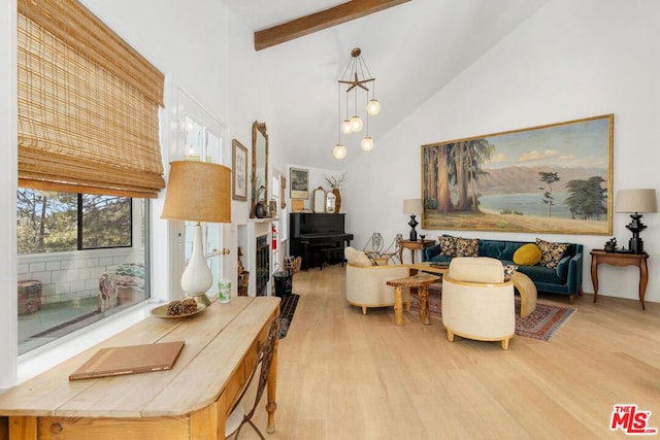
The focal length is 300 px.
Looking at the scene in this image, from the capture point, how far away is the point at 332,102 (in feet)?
17.5

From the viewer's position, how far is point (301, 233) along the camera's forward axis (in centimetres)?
657

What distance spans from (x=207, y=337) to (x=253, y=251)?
8.45ft

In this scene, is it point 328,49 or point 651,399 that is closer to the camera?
point 651,399

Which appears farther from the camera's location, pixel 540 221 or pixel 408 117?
pixel 408 117

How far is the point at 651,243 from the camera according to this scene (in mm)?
4004

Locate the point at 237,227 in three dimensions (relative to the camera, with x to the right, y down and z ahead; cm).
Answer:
(-105, 8, 339)

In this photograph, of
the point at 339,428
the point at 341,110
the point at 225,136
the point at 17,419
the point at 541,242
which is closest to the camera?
the point at 17,419

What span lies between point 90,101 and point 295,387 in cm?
206

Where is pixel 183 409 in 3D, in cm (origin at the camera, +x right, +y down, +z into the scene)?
(-36, 47, 74)

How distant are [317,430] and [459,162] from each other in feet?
17.3

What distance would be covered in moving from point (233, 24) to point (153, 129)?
201cm

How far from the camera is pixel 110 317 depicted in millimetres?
1518

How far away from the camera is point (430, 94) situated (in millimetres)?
6047

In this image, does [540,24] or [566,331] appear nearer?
[566,331]

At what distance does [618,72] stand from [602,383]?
437 cm

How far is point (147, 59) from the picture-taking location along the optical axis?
5.32 ft

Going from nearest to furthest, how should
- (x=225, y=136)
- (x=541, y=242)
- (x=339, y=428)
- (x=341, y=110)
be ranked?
(x=339, y=428), (x=225, y=136), (x=541, y=242), (x=341, y=110)

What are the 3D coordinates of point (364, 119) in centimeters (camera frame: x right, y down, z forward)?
(70, -206, 606)

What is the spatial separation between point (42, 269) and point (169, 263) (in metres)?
0.56

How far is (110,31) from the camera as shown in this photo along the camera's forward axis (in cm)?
135

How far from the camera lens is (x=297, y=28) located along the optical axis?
11.0 ft

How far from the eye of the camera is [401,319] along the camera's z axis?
335cm
